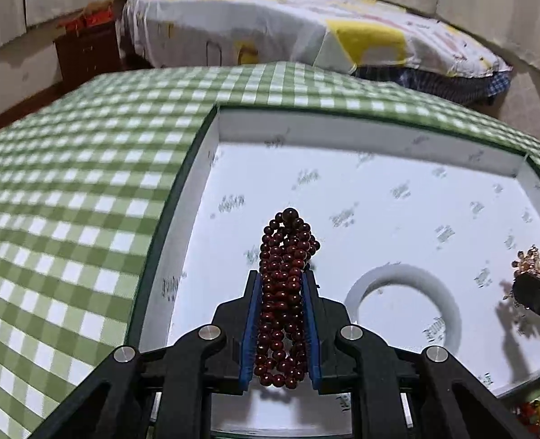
Query: Can you tell how far point <388, 211> is from the camera in millimetres? Write numbers in words.
Result: one hundred eighty-one millimetres
Query: Tell me the distance from the camera to the white tray near <371, 136>. [millimetres] Write numbers in words.
Result: two hundred fifteen millimetres
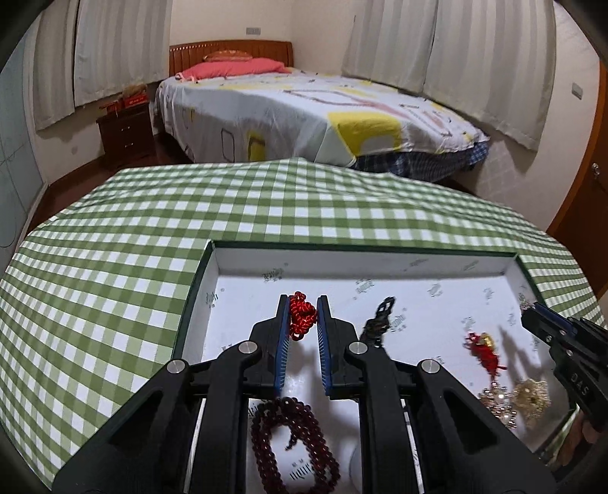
Query: Can you tell how far point <250, 93> is from the camera in millimetres? Write numbers in words.
Result: five hundred millimetres
Query: Tell me the distance from the camera to the bed near <304, 114>. [millimetres] Write numbers in words.
Result: three hundred ninety millimetres
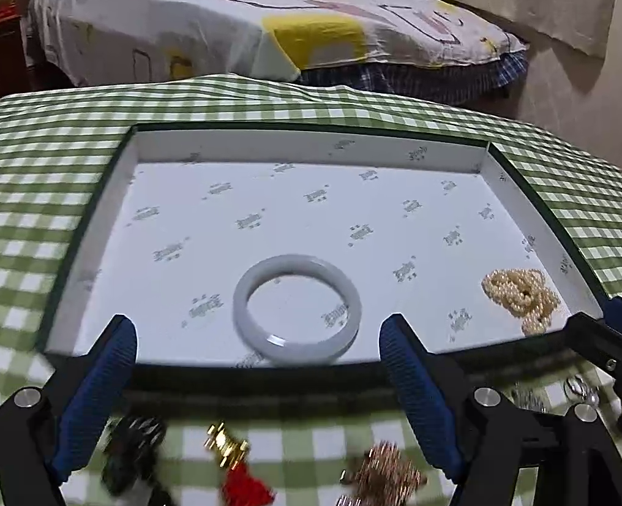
Query: Can you tell how far the box near <88, 251> is from the camera in millimetres? Write numbers in words.
Result: one hundred ninety millimetres
Query: Tell me the distance from the camera to point <338, 204>. [millimetres] Write numbers in words.
Result: two hundred eighty millimetres
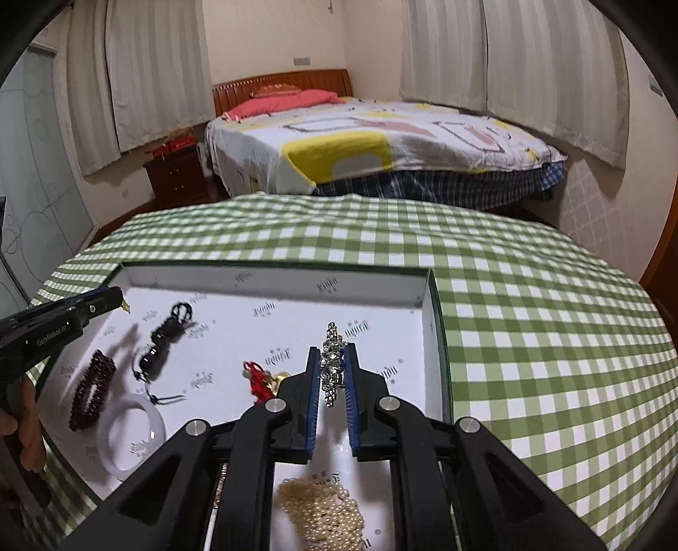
Query: Can you tell how far point <313, 129> is from the camera in millimetres? Write numbers in words.
Result: five hundred fourteen millimetres
Query: Tell me the distance from the camera to point <324, 475>. [millimetres] Write numbers in words.
Result: one hundred fourteen millimetres
